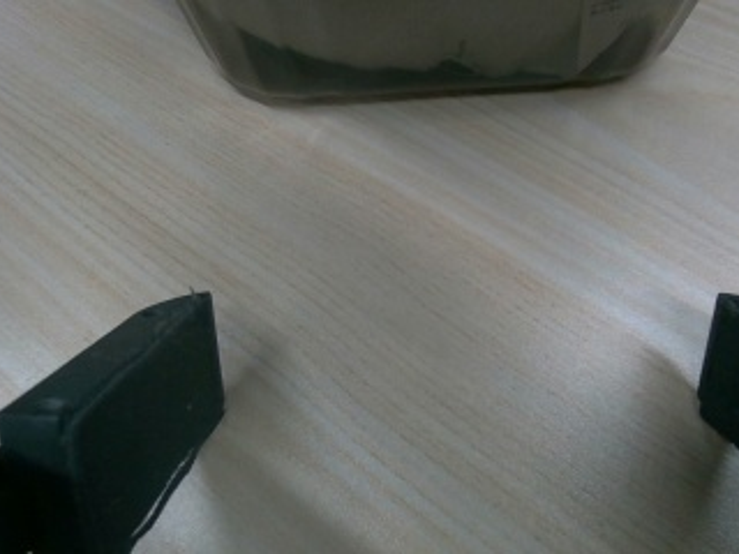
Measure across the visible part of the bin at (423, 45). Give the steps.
Physical size ≈ 11.3 cm
Edges: (206, 51), (661, 51)
Size in the image = 661 - 206 = 455 px
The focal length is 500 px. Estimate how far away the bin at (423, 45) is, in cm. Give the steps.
Distance from the camera = focal length × physical size / size in the image = 500 × 11.3 / 455 = 12.4 cm
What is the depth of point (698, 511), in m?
0.088
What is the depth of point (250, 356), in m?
0.101
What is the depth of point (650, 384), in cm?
9.8
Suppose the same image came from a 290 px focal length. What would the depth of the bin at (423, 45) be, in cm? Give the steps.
Distance from the camera = focal length × physical size / size in the image = 290 × 11.3 / 455 = 7.2 cm
